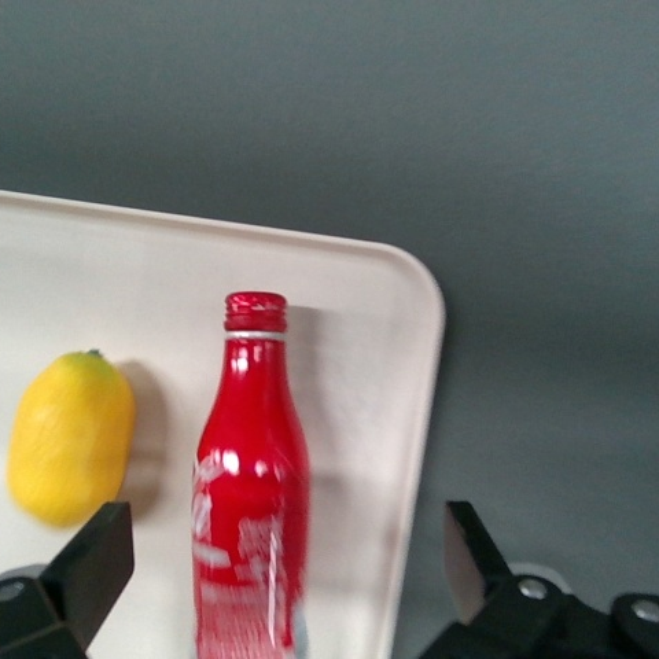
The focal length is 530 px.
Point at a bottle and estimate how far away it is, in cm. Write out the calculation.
Pixel: (251, 456)
Edge pixels: (194, 475), (308, 475)
Apparent size = 308 - 194 = 114 px
Real size ≈ 5.0 cm
Distance = focal length * real size / apparent size = 530 * 5.0 / 114 = 23.2 cm
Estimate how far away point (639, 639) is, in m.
0.084
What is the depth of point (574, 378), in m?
0.267
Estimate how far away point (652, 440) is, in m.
0.261
